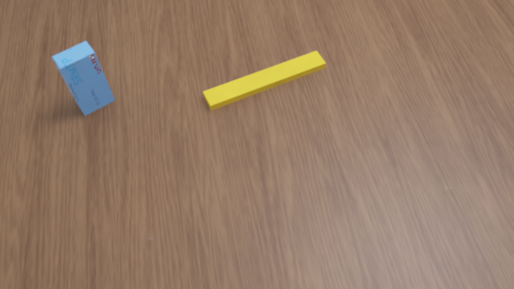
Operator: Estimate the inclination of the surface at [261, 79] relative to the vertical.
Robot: 90°.
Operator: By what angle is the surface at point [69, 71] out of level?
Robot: 90°.
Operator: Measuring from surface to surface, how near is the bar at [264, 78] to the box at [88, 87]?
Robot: 8.1 cm.
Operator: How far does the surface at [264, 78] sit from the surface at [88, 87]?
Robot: 15.5 cm.
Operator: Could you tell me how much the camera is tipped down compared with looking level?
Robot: 58°.
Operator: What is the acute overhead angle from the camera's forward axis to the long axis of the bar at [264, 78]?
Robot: 64°.
